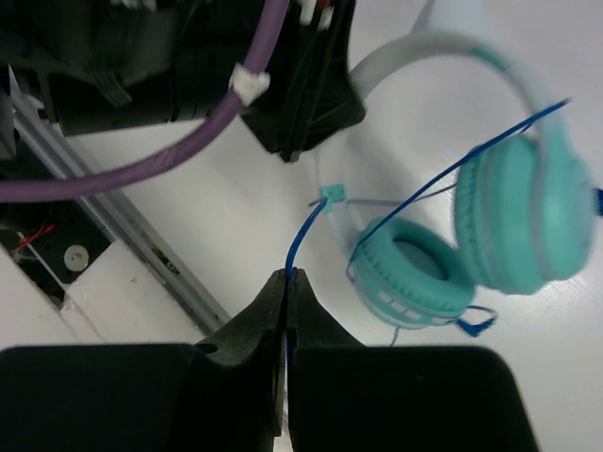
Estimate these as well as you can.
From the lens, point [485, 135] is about 14.4 in away.
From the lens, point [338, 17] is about 7.3 in away.
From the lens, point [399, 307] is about 9.9 in away.
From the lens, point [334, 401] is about 1.2 in away.
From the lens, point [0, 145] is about 5.7 in away.
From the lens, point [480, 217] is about 7.5 in away.
